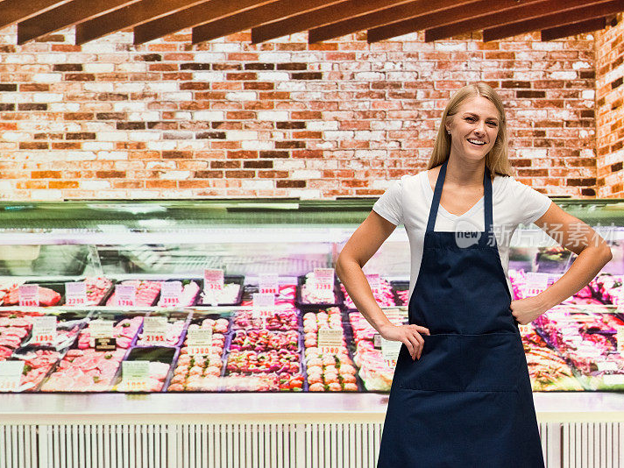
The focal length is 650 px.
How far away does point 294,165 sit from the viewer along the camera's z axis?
4819 millimetres

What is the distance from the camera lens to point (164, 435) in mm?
2761

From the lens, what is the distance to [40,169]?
15.6ft

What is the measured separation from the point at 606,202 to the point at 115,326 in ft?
7.59

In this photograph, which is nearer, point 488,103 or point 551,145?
point 488,103

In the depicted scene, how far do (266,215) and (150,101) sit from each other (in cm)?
231

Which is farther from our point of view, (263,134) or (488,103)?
(263,134)

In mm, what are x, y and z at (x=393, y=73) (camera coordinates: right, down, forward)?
(604, -1198, 4838)

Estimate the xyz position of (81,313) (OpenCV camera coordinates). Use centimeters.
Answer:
(-112, 38, 312)

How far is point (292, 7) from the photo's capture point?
4.32m

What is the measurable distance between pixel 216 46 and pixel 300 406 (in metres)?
3.01

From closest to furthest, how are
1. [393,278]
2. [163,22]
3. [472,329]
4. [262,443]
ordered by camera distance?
[472,329], [262,443], [393,278], [163,22]

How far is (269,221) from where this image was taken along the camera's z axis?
290 centimetres

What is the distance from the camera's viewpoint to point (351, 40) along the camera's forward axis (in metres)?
4.81

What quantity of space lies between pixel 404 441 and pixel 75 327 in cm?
192

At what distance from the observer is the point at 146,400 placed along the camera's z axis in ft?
9.17

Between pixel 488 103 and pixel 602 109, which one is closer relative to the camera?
pixel 488 103

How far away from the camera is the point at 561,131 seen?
489 cm

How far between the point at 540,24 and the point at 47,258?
365 centimetres

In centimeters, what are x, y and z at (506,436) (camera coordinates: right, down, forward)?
(52, 54, 174)

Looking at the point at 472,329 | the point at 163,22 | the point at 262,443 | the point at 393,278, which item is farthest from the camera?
the point at 163,22

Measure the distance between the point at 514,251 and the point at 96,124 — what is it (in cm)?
312

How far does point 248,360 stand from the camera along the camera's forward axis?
9.91 feet
